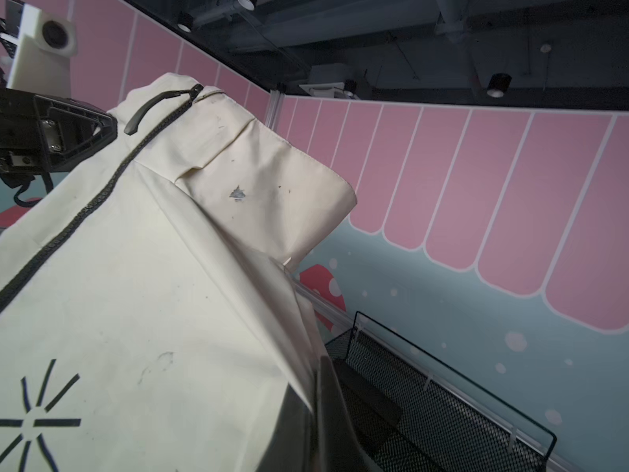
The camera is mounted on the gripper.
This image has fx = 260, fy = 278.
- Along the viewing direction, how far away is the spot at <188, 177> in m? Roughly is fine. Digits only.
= 0.17
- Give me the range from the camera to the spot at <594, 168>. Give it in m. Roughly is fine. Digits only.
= 0.42
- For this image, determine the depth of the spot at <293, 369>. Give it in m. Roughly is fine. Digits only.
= 0.09
